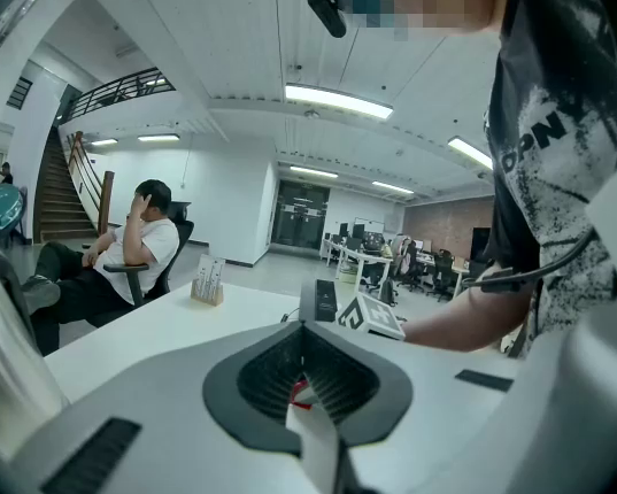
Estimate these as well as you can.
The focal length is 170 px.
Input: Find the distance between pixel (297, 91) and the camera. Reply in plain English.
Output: Judging by eye, pixel (297, 91) is 1.43m from the camera.
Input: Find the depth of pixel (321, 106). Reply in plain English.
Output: The z-distance from the camera to pixel (321, 106) is 2.11m.
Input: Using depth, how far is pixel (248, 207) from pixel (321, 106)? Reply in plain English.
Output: The direct distance between pixel (248, 207) and pixel (321, 106) works out to 2.40m.
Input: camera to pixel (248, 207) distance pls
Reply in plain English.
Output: Looking through the camera, pixel (248, 207) is about 3.55m away.
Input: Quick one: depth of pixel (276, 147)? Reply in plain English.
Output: From where the picture was taken, pixel (276, 147) is about 3.82m away.
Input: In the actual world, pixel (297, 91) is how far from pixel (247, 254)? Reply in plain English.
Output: The real-world distance between pixel (297, 91) and pixel (247, 254) is approximately 3.17m.
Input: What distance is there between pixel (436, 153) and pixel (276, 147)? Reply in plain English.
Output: The actual distance between pixel (436, 153) and pixel (276, 147) is close to 3.43m.
